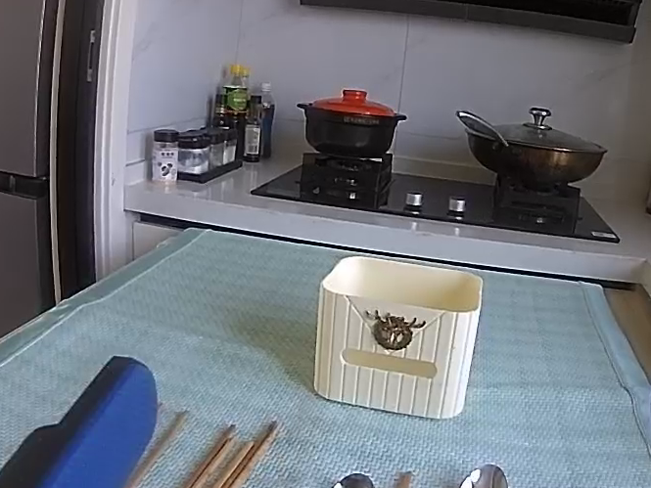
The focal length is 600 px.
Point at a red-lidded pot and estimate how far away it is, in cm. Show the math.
Location: (348, 125)
Edge pixels: (305, 123), (396, 123)
Apparent span = 396 − 305 = 91 px
Physical span ≈ 20.5 cm
Distance = focal length × physical span / apparent span = 600 × 20.5 / 91 = 135.2 cm
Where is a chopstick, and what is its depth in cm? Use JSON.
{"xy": [402, 482], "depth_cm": 47.9}
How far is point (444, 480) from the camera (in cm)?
49.1
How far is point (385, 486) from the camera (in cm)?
47.5
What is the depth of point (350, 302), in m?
0.581
